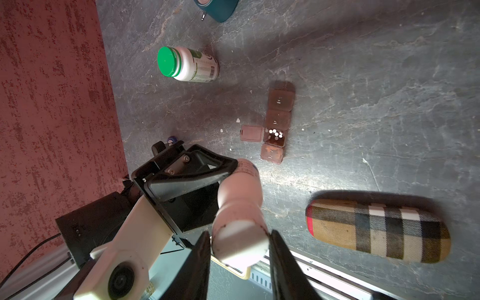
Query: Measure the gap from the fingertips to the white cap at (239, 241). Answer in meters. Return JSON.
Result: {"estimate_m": 0.007}
